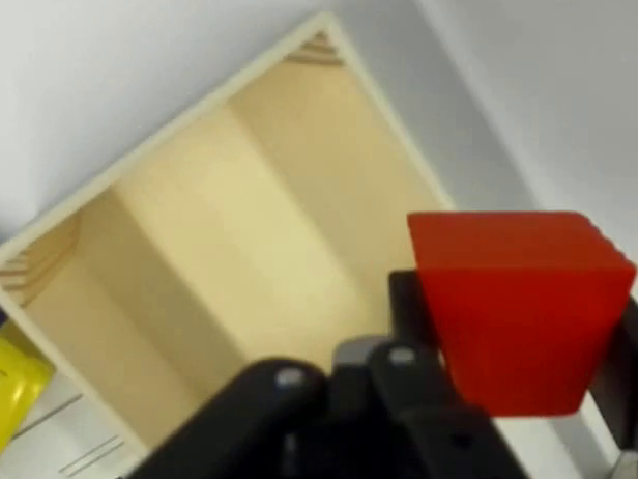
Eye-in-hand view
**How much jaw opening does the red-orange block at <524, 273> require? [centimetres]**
My estimate is 3.7 centimetres.

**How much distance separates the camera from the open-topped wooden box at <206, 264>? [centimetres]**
Approximately 29.7 centimetres.

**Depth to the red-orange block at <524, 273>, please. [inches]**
I'd estimate 5.8 inches.

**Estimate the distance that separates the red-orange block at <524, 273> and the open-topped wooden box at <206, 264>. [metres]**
Just about 0.177 metres.

